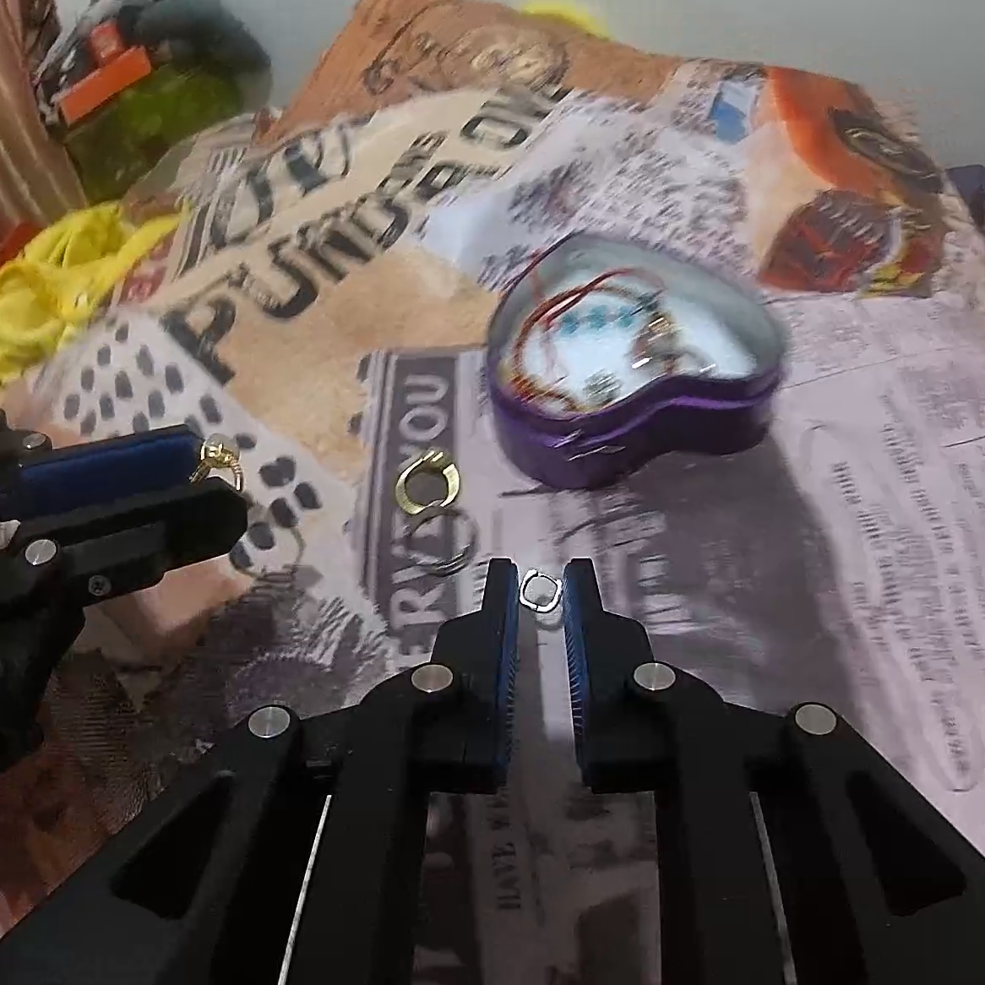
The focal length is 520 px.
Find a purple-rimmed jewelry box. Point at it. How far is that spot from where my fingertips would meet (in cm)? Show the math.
Where the fingertips would meet: pixel (535, 592), depth ≈ 12.9 cm
Purple-rimmed jewelry box: pixel (714, 414), depth ≈ 15.4 cm
Ahead = object depth − fingertip depth = 15.4 − 12.9 = 2.5 cm
Right of the fingertips ≈ 5.5 cm
Down from the fingertips ≈ -4.7 cm
Distance = √(ahead² + right² + down²) = √(2.5² + 5.5² + (-4.7)²) = 7.7 cm
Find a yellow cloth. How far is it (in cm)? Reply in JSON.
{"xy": [104, 254], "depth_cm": 43.5}
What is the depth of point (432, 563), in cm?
14.7
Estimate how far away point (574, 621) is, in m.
0.096
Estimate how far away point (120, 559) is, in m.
0.073
